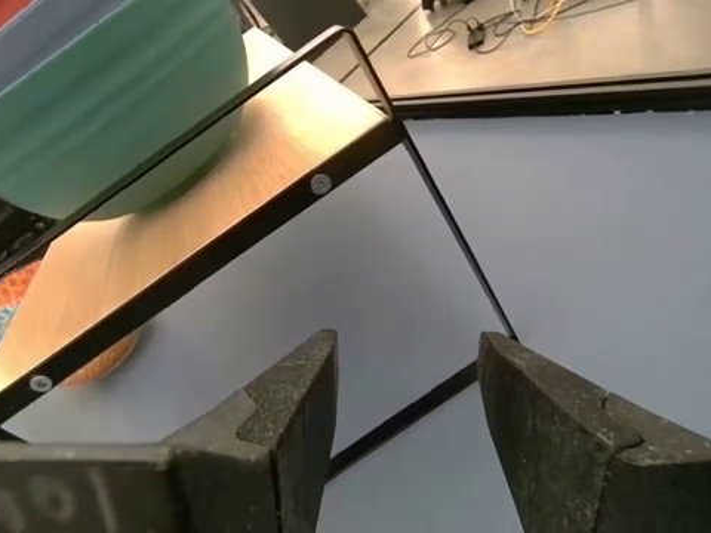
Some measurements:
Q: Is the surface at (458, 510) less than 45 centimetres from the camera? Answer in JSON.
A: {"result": true}
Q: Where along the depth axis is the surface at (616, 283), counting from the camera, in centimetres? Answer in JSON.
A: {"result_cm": 26.2}
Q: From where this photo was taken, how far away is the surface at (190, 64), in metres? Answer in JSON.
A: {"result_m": 0.199}
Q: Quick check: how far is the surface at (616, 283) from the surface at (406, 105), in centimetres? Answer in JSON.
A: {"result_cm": 34.5}
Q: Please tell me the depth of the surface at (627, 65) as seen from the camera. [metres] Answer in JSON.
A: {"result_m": 1.939}
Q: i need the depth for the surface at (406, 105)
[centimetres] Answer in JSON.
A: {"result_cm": 53.5}
